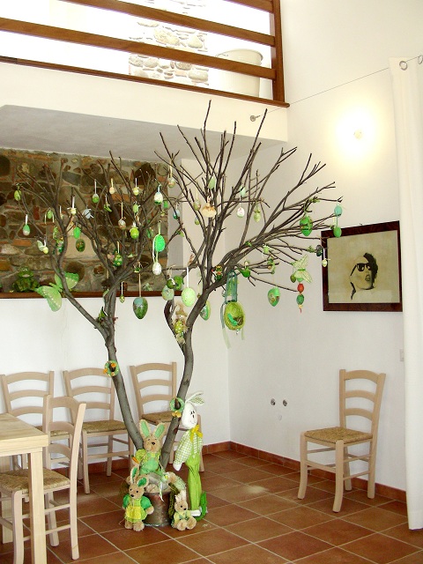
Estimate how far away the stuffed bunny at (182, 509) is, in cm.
392.8
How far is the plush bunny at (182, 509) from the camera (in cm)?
392.8
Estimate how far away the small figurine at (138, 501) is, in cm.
395.6
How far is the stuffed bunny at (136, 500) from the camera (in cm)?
395.6
